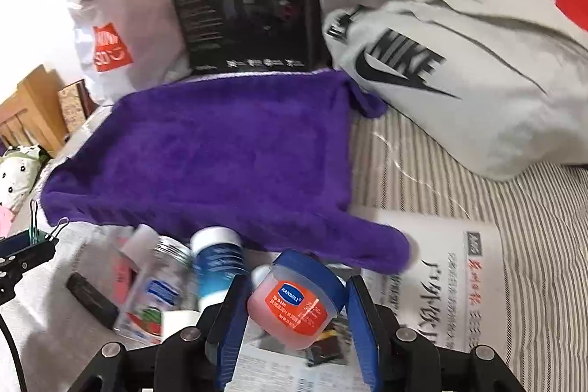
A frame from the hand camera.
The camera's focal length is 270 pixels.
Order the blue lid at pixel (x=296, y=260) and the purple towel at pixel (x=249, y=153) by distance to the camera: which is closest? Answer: blue lid
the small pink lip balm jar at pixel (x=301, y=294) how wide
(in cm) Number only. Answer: 3.2
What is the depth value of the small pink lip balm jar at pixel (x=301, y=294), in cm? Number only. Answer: 10.5
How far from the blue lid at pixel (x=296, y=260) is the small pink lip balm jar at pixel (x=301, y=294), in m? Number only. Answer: 0.015
